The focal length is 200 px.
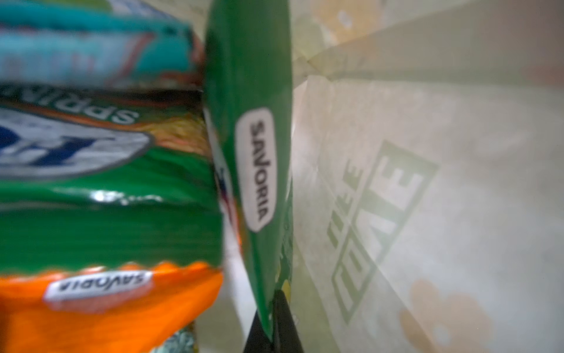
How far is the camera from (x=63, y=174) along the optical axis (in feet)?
0.172

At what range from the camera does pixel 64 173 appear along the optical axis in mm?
52

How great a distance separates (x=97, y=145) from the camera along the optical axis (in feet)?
0.201

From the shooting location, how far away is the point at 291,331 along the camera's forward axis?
0.069 meters

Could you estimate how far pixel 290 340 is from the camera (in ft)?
0.212

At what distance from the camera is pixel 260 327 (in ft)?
0.233

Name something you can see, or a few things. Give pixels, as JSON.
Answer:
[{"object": "dark green packet", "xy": [247, 76]}, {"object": "orange packet", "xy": [107, 306]}]
